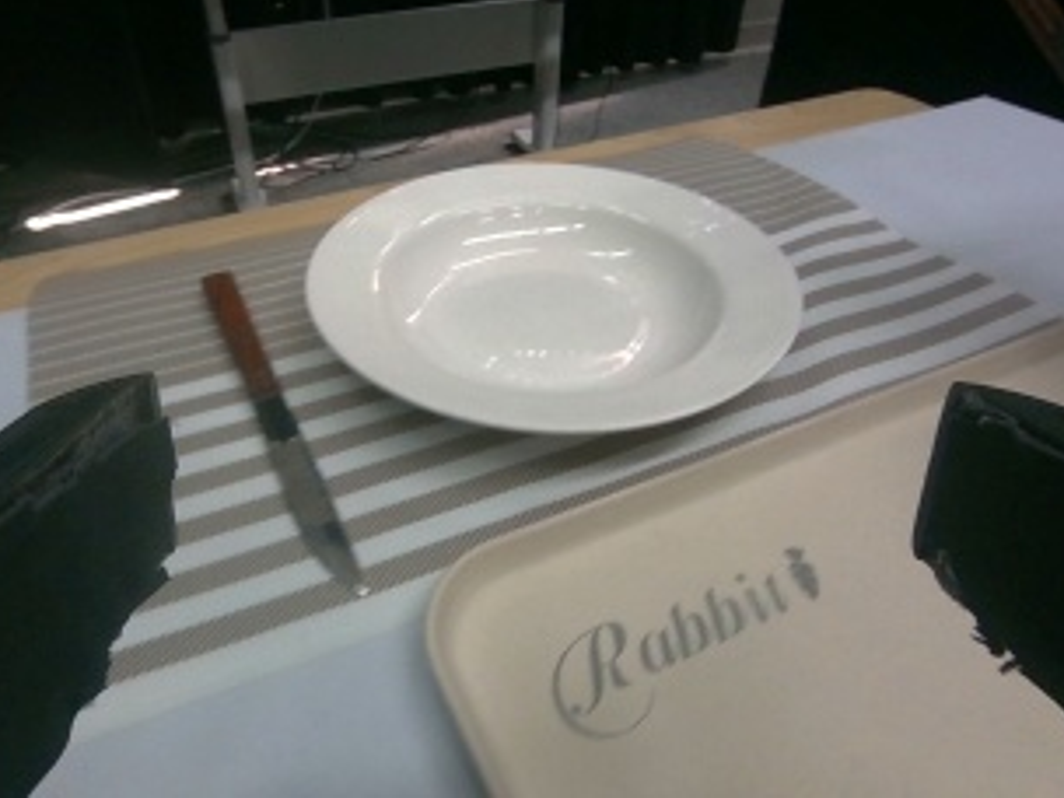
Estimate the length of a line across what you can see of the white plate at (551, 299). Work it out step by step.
True size ≈ 20.5 cm
Edges: (309, 299), (799, 299)
Apparent size = 799 - 309 = 490 px
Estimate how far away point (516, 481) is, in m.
0.285
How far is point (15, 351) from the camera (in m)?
0.349
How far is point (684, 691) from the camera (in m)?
0.219
